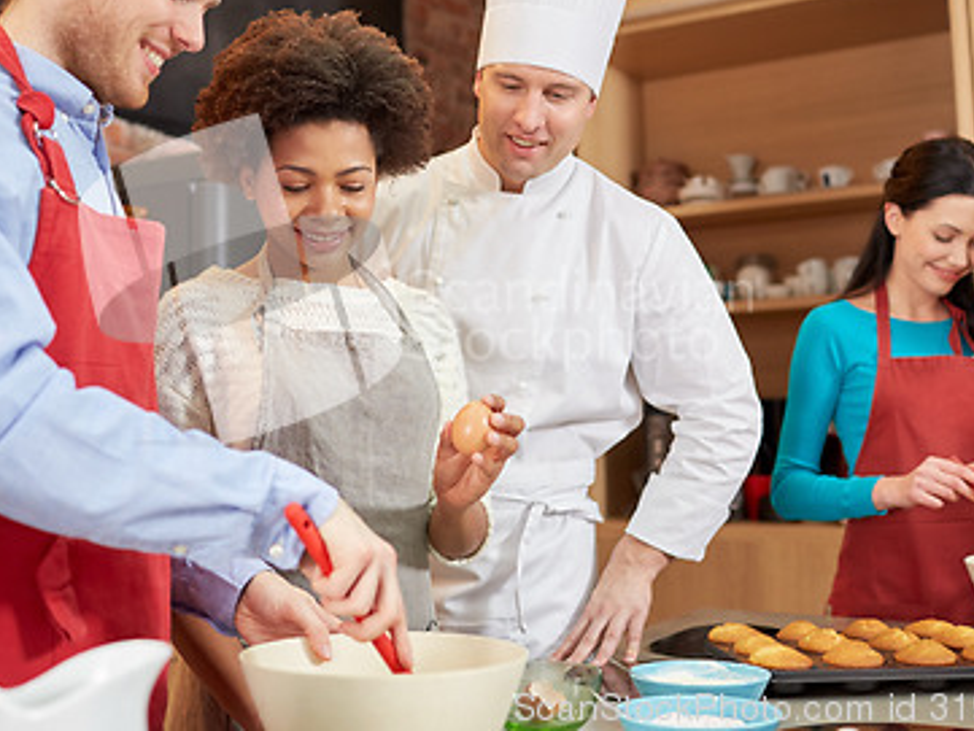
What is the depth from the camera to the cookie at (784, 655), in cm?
108.4
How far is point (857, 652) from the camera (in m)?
1.08
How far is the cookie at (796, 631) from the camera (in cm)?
119.7
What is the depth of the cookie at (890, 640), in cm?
114.9
